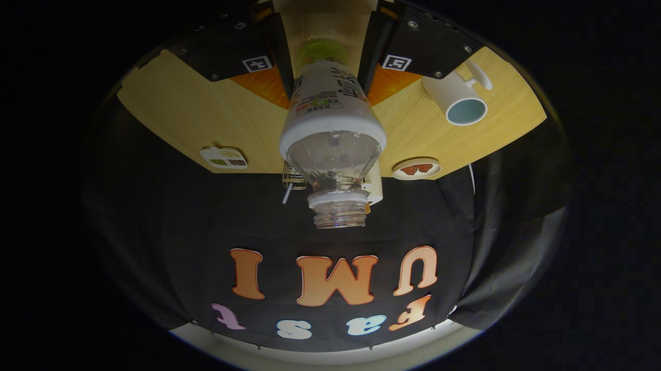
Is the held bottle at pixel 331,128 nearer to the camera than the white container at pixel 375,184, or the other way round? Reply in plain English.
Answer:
It looks like the held bottle is nearer.
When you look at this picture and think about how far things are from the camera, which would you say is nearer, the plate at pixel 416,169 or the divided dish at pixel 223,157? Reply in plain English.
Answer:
Pretty sure it's the divided dish.
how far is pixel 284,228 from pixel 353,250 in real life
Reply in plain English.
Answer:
Roughly 291 mm in a straight line.
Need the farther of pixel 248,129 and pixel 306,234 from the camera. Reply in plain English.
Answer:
I'd go with pixel 306,234.
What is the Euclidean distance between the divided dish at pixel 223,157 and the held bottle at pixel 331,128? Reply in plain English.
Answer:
Roughly 472 mm.
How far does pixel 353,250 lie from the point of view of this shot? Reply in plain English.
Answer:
Pixel 353,250 sits about 610 mm away.
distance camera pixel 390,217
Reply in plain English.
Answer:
Roughly 674 mm.
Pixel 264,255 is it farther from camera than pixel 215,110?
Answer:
yes
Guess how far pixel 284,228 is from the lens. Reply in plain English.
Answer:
I'd estimate 616 mm.
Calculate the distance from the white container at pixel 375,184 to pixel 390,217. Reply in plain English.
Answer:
They're about 338 mm apart.
